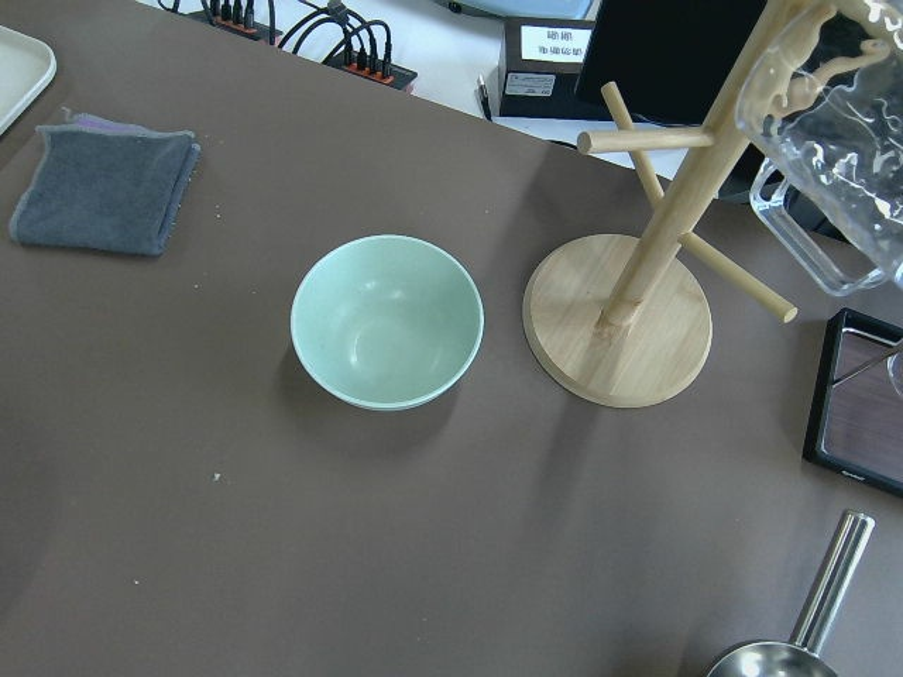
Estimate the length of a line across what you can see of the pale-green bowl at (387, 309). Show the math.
Real size ≈ 13.4 cm
Edge pixels: (291, 322), (483, 322)
Size in the image = 483 − 291 = 192 px
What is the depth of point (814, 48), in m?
0.251
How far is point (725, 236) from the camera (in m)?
0.565
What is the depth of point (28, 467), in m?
0.458
